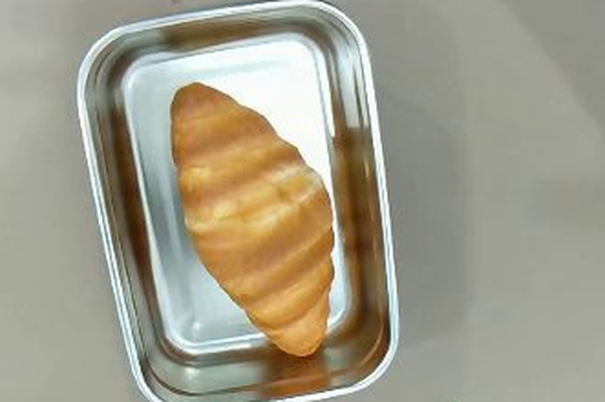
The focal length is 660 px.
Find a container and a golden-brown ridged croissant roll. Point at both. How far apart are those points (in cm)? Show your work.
Container: pixel (291, 61), depth ≈ 32.0 cm
Golden-brown ridged croissant roll: pixel (258, 216), depth ≈ 29.7 cm
Offset in the image plane ≈ 8.1 cm
Depth offset = 32.0 - 29.7 = 2.3 cm
Straight-line distance = √(offset in the image plane² + depth offset²) = √(8.1² + 2.3²) = 8.4 cm
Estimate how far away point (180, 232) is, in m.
0.343
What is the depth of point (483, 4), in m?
0.315
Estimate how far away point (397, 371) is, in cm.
36.7
